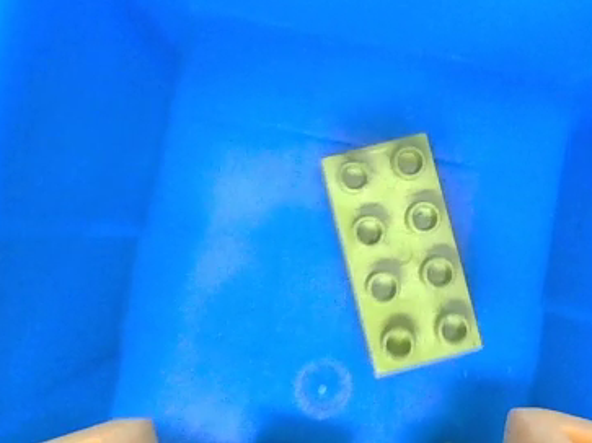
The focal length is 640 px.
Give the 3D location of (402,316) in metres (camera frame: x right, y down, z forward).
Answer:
(0.030, 0.027, 0.180)

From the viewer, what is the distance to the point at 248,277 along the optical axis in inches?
7.82

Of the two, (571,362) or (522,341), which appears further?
(522,341)

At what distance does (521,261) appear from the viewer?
0.20m

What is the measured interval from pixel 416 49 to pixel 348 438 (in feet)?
0.40

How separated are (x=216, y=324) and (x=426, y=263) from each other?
0.07 m

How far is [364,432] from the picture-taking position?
0.647 feet

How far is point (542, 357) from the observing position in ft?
0.63

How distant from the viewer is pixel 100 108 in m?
0.14

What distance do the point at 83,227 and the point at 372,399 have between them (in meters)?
0.10

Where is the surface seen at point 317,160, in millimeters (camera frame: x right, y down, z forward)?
(7, -19, 199)

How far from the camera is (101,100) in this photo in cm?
14.5

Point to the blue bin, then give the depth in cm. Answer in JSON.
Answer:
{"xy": [12, 137], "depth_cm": 10.8}

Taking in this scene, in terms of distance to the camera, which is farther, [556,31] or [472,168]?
[472,168]

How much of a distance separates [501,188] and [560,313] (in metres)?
0.04

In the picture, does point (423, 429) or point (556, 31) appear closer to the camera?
point (556, 31)

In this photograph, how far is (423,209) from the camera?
7.05 inches

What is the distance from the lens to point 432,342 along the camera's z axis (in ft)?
0.59
